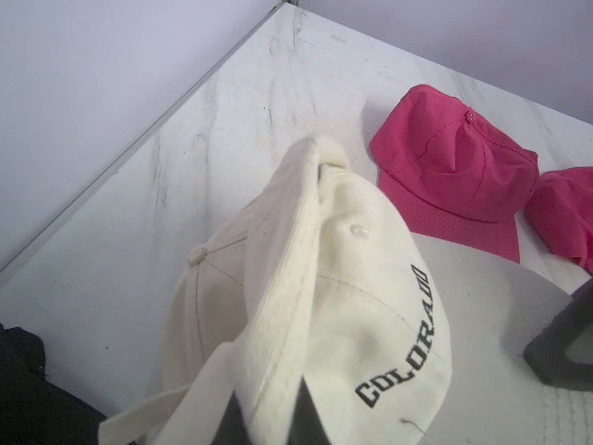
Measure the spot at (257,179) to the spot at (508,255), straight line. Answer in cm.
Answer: About 31.3 cm.
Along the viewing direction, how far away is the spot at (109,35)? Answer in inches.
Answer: 9.9 in or so.
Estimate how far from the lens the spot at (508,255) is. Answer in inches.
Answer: 13.4 in.
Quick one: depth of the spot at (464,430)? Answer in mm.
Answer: Estimated at 134 mm.
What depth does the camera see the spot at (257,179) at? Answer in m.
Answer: Somewhere near 0.332 m.
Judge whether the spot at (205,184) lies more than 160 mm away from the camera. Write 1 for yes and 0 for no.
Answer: 1
